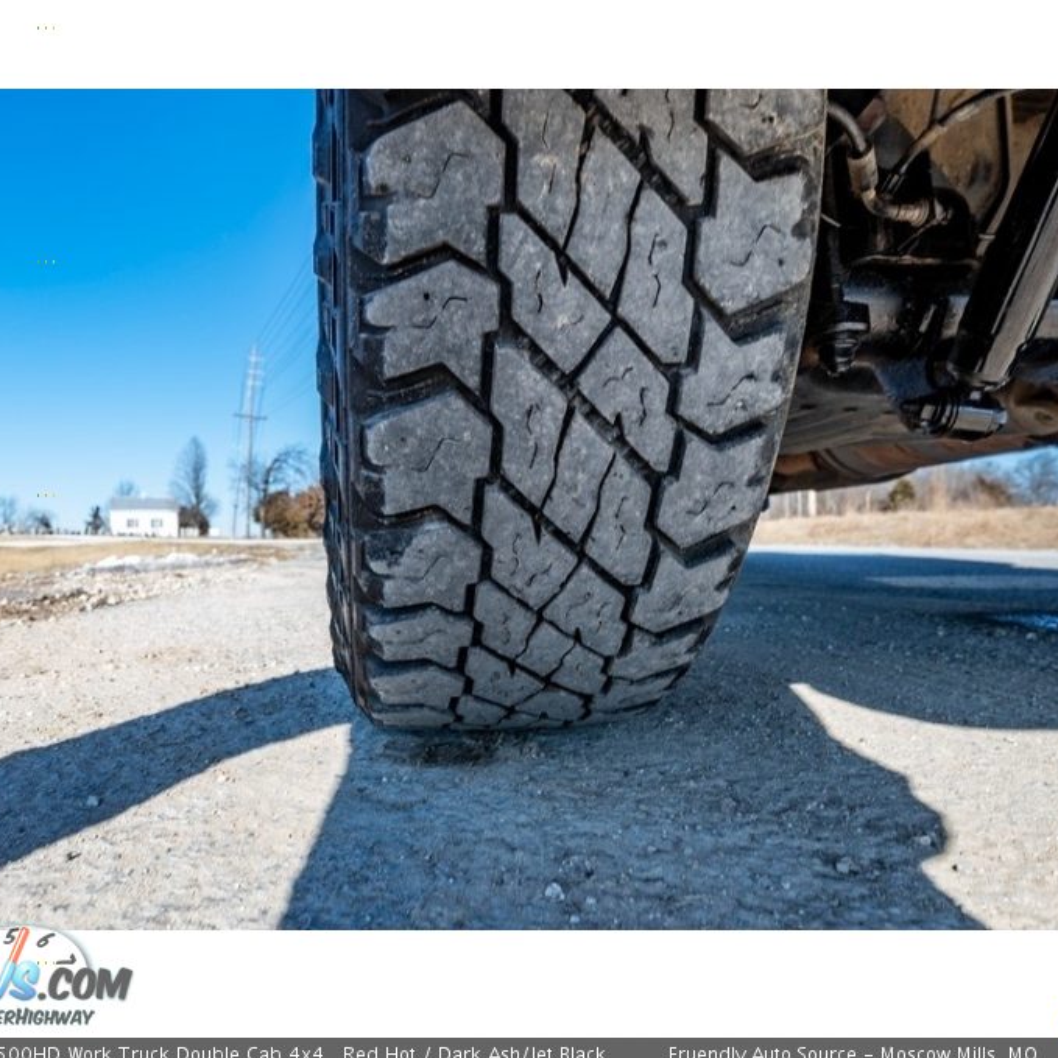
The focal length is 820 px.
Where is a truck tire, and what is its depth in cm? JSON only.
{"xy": [552, 385], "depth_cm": 44.7}
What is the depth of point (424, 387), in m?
0.439
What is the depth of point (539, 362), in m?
0.442
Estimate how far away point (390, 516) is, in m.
0.466
